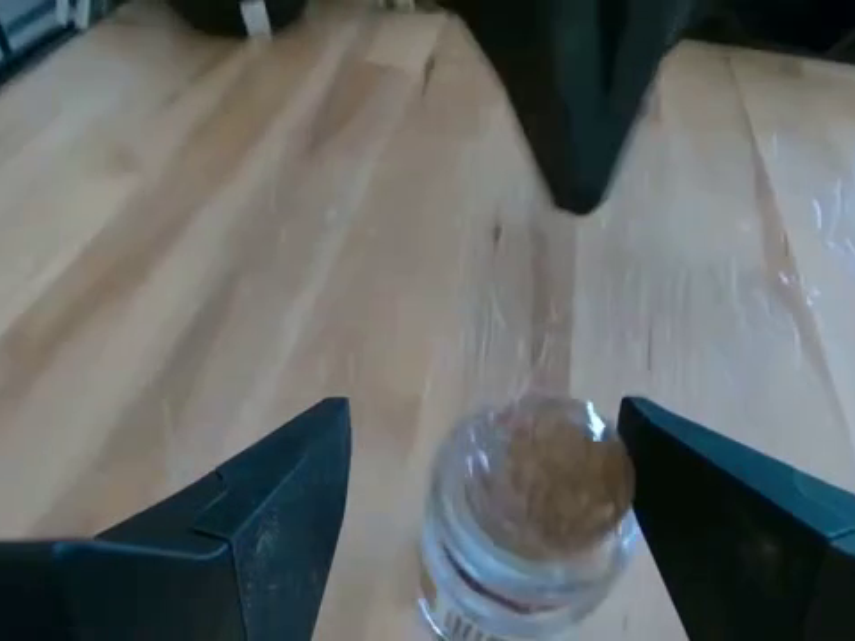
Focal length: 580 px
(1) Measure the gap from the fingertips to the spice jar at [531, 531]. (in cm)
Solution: The spice jar at [531, 531] is 2.2 cm away.
